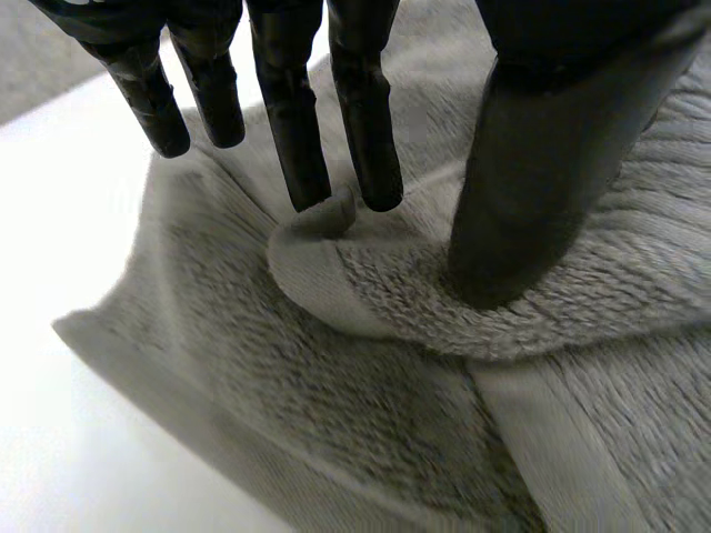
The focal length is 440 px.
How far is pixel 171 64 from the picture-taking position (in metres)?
0.459

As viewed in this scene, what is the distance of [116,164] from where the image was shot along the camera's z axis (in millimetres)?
307

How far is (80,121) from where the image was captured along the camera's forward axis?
41.4 centimetres

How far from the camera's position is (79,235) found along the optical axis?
0.249 meters

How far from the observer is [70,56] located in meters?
0.514

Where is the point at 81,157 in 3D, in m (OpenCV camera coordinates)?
(-0.217, -0.089, 0.341)

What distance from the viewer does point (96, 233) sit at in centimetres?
24.6

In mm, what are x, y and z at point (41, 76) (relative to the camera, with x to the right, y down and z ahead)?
(-370, -228, 508)

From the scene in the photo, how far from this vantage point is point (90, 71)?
530mm

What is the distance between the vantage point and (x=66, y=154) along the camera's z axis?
0.353 m

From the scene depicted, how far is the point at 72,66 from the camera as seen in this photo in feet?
1.702
